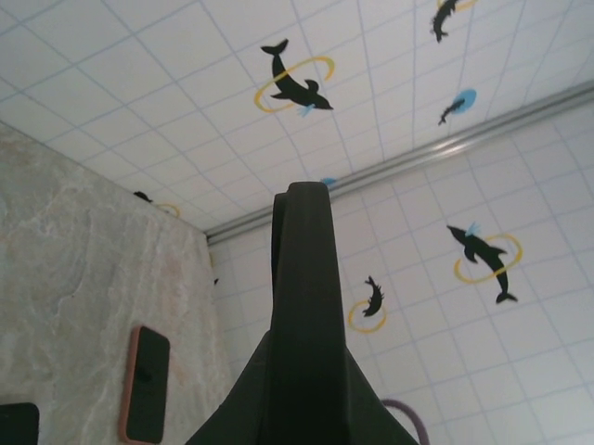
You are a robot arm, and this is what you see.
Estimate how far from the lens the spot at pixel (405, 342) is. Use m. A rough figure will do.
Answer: 0.72 meters
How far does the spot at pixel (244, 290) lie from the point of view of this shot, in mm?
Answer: 854 millimeters
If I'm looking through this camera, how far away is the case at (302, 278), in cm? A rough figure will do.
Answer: 7 centimeters
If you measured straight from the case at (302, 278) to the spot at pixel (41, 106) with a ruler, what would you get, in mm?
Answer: 512 millimeters
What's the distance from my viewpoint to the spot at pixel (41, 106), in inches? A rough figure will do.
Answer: 18 inches
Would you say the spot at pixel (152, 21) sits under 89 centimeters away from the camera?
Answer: Yep
